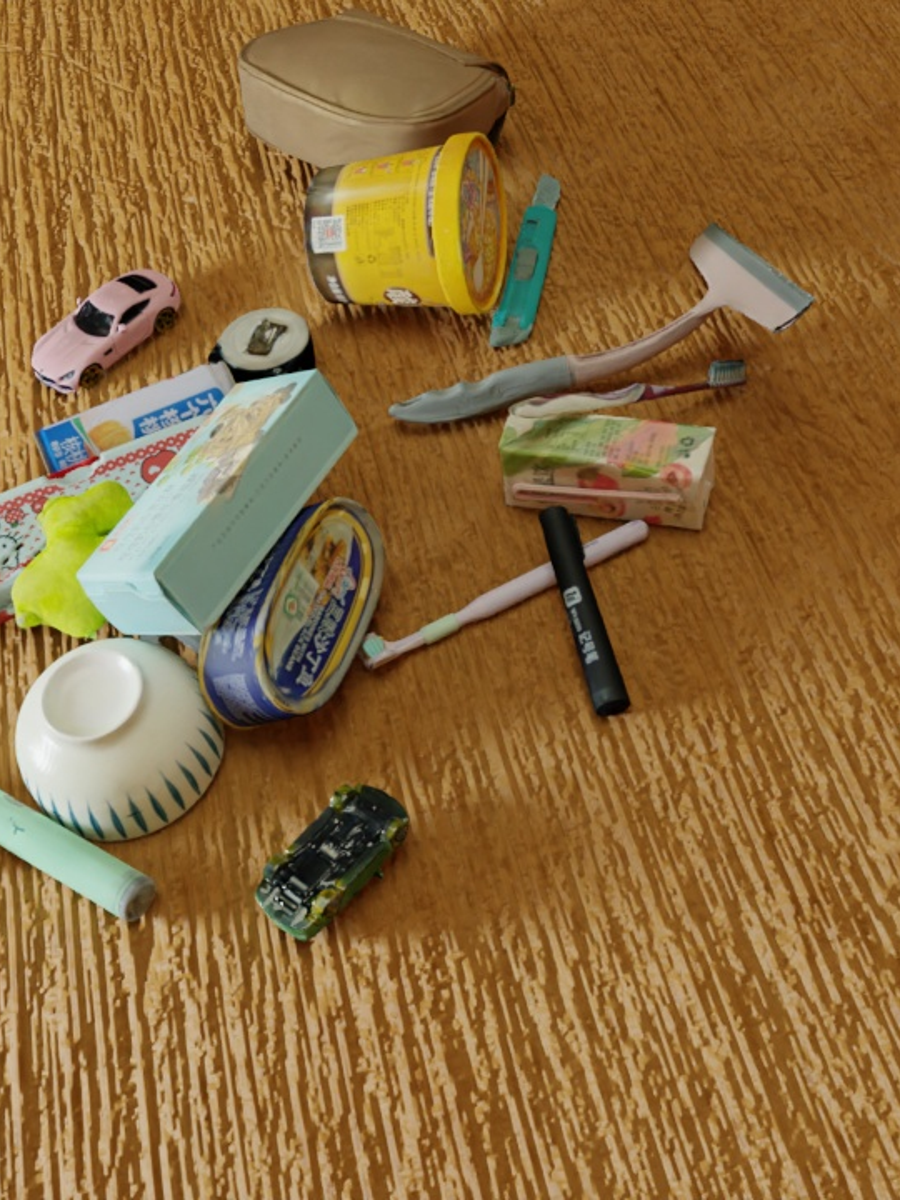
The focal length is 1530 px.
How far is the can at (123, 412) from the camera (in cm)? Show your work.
Opposite edges: (40, 454), (232, 378)
Actual size ~ 13.5 cm
Size in the image = sqrt((232 - 40)**2 + (454 - 378)**2) = 206 px
Depth = focal length * actual size / size in the image = 1530 * 13.5 / 206 = 100.3 cm
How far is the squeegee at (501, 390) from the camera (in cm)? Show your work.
Opposite edges: (390, 414), (811, 296)
Actual size ~ 27.9 cm
Size in the image = sqrt((811 - 390)**2 + (414 - 296)**2) = 437 px
Depth = focal length * actual size / size in the image = 1530 * 27.9 / 437 = 97.7 cm
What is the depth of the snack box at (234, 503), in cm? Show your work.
Opposite edges: (322, 373), (118, 630)
Actual size ~ 18.7 cm
Size in the image = sqrt((322 - 118)**2 + (630 - 373)**2) = 328 px
Depth = focal length * actual size / size in the image = 1530 * 18.7 / 328 = 87.2 cm
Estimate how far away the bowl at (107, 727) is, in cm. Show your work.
Opposite edges: (14, 739), (224, 740)
Actual size ~ 11.6 cm
Size in the image = sqrt((224 - 14)**2 + (740 - 739)**2) = 210 px
Depth = focal length * actual size / size in the image = 1530 * 11.6 / 210 = 84.5 cm
